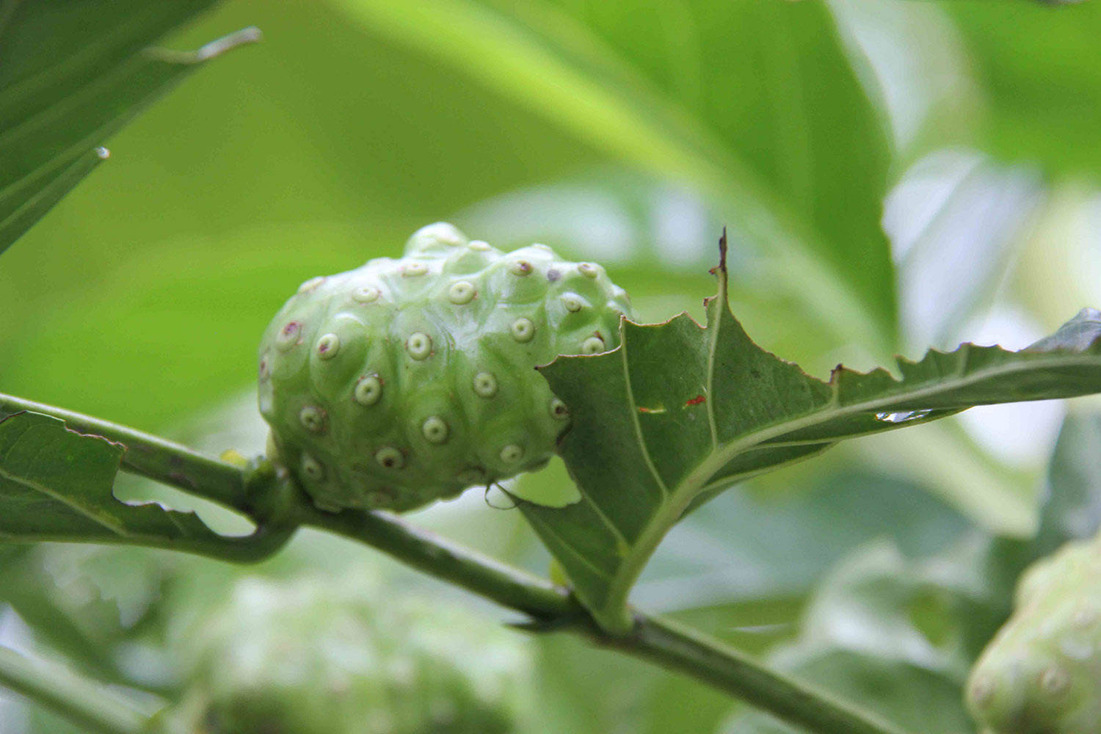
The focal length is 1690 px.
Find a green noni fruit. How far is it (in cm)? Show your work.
Location: (429, 368)
Endpoints: (273, 434), (616, 286)
Apparent size = √((616 - 273)² + (434 - 286)²) = 374 px
Real size ≈ 6.3 cm
Depth = focal length × real size / apparent size = 1690 × 6.3 / 374 = 28.5 cm
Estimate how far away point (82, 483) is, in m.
0.275
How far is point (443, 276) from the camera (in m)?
0.292
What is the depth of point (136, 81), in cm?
27.9
